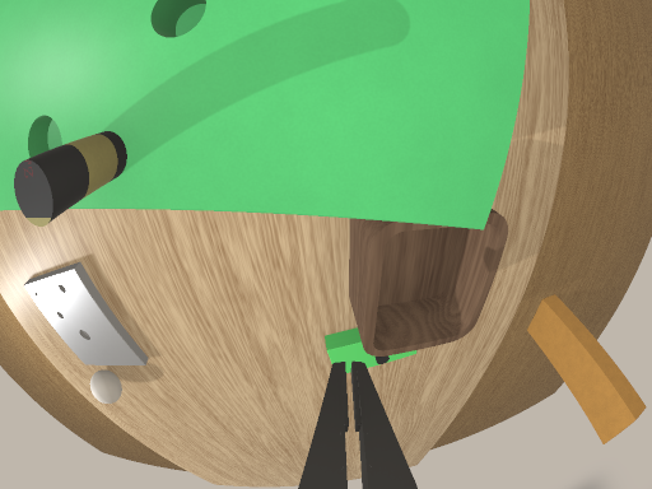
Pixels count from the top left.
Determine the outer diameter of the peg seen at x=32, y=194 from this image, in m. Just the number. 0.015
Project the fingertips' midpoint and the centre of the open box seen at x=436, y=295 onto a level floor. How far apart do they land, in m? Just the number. 0.055
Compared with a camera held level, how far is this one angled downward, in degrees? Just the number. 59
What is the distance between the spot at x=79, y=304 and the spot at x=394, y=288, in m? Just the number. 0.259
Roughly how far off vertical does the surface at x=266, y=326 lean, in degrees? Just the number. 90
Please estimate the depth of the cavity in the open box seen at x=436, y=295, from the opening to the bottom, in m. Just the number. 0.041
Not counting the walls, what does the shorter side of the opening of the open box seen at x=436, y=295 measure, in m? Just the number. 0.067
